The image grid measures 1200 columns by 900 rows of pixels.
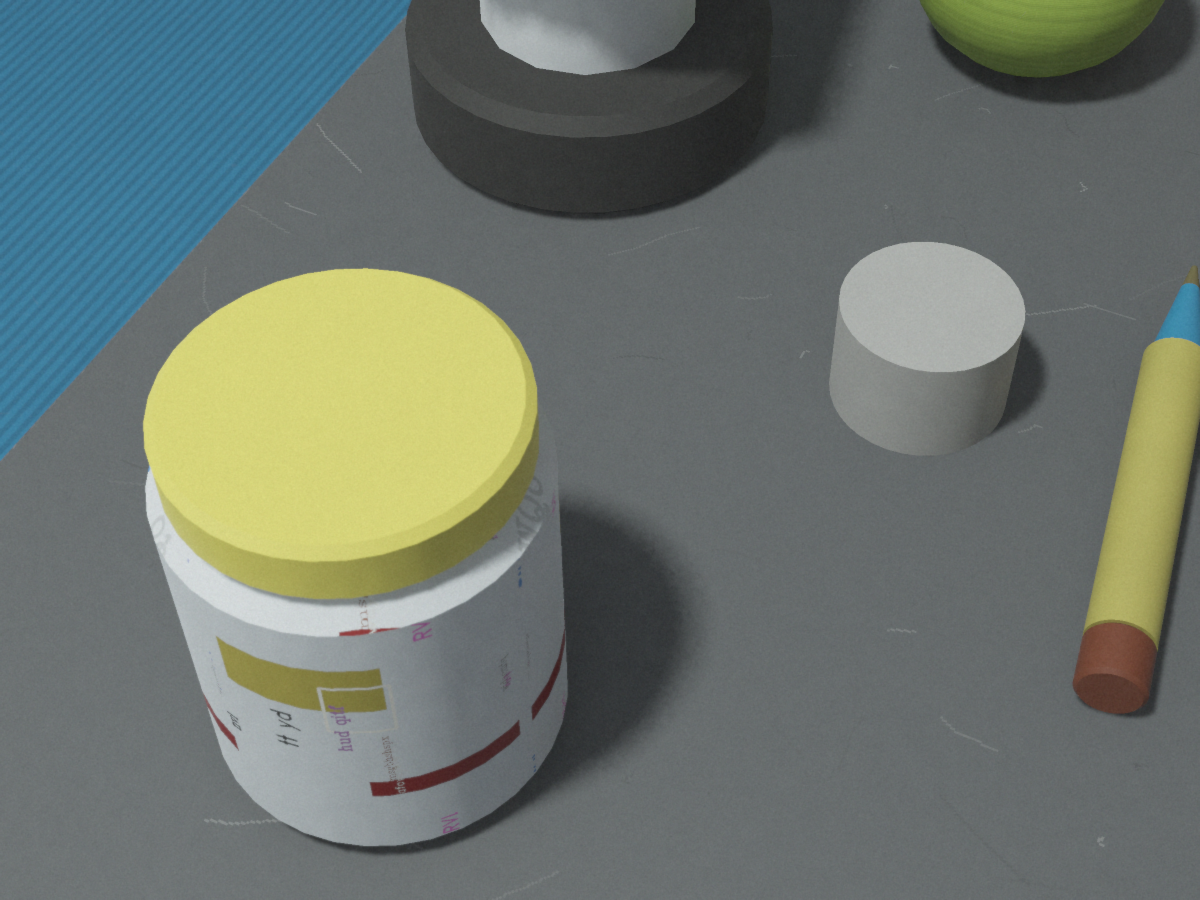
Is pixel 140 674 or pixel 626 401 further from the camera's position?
pixel 626 401

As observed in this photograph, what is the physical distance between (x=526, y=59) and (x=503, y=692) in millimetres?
214

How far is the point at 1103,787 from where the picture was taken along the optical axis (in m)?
0.402

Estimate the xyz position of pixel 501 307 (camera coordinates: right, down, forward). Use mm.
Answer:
(-27, -38, 500)

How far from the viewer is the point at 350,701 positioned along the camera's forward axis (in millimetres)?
346

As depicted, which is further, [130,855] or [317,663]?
[130,855]

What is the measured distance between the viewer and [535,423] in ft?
1.116

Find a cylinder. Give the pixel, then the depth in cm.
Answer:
[925, 347], 44.6 cm

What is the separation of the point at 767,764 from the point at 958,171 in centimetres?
20.7

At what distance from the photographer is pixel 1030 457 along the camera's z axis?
46.3 centimetres

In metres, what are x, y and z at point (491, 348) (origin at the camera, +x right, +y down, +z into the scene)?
(-0.020, -0.019, 0.348)

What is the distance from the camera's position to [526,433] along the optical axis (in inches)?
13.23

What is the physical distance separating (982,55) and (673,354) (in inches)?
5.49

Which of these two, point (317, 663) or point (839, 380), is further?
point (839, 380)

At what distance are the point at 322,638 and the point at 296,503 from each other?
2.5 cm

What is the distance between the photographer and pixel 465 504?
32.5cm

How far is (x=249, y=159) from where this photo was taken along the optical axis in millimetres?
1947

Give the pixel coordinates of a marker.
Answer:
[1144,517]

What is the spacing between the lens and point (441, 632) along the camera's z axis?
0.337 meters
